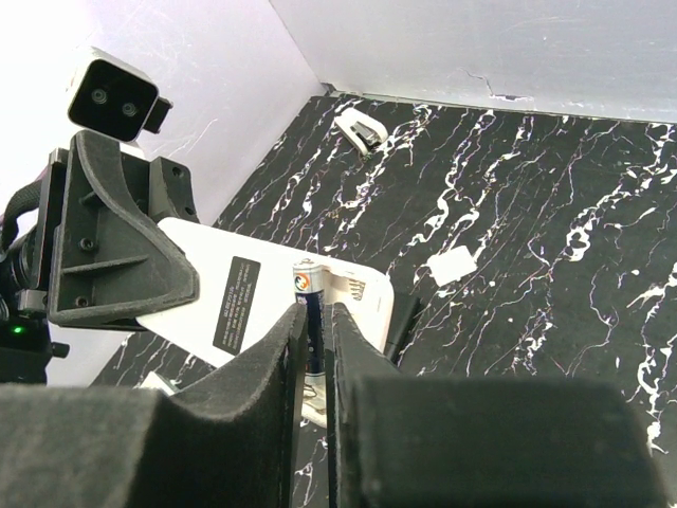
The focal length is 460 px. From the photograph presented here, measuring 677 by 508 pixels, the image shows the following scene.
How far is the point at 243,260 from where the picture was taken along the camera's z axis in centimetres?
17.8

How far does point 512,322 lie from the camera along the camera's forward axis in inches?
18.62

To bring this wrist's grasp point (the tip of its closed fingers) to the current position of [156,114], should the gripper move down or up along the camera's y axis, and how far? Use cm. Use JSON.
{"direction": "up", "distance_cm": 10.8}

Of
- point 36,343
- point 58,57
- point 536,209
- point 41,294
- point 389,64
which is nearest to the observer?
point 41,294

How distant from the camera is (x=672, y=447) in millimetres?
359

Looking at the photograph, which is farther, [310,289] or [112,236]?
[112,236]

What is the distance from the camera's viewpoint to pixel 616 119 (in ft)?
1.810

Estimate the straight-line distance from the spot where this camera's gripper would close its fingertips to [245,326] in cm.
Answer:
3.6

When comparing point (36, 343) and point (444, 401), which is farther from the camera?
point (36, 343)

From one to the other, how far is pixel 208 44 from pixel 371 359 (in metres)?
0.766

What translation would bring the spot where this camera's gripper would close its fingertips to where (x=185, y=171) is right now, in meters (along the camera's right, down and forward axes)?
(-0.085, -0.069, 0.131)

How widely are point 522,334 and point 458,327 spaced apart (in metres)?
0.066

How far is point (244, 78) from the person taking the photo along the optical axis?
800 mm

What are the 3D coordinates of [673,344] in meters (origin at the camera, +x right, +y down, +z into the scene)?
(0.293, 0.079, 0.396)

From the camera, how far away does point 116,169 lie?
0.775ft

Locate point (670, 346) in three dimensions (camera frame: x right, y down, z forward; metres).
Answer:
(0.290, 0.081, 0.397)

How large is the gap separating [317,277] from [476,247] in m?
0.427

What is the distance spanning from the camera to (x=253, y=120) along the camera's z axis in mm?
835

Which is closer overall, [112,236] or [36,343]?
[112,236]

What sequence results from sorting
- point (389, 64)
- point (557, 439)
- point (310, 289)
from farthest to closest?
point (389, 64)
point (310, 289)
point (557, 439)

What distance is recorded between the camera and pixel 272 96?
2.789 ft

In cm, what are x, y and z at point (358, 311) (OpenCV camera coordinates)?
(0.6, 1.8, 14.7)

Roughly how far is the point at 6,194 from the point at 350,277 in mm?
638

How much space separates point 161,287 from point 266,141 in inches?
27.73

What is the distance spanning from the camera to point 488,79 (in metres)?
0.650

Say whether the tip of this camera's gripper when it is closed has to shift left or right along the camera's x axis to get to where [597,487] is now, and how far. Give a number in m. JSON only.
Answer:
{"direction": "right", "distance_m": 0.025}

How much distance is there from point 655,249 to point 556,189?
0.126 m
